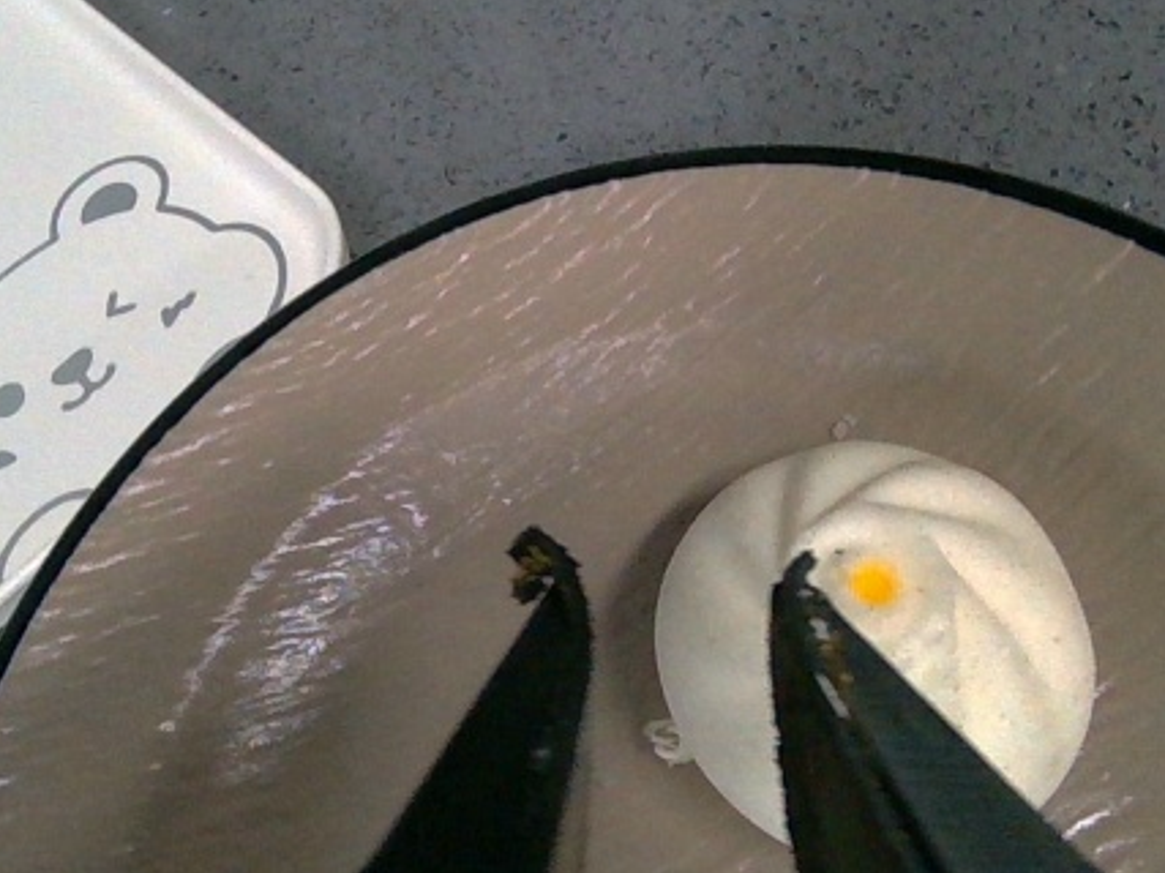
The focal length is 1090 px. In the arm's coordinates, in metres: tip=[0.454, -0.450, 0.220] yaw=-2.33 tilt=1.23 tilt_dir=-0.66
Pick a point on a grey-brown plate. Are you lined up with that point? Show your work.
Grey-brown plate: pixel (241, 658)
Spot straight below the gripper: (754, 867)
Error right in the image ~ -0.078 m
Error up in the image ~ 0.030 m
Image right, in the arm's axes = (cos(yaw), sin(yaw)) = (cos(-2.33), sin(-2.33)) = (-0.688, -0.725)
Image up, in the arm's axes = (-sin(yaw), cos(yaw)) = (0.725, -0.688)
Move = error right * image right + error up * image up = -0.078 * (-0.688, -0.725) + 0.030 * (0.725, -0.688) = (0.075, 0.036) m
New position = tip + move = (0.454, -0.450) + (0.075, 0.036) = (0.529, -0.414) m
Distance to move = sqrt(0.075**2 + 0.036**2) = 0.083 m
Lined up (within 0.02 m)? 0.083 >= 0.02, so no
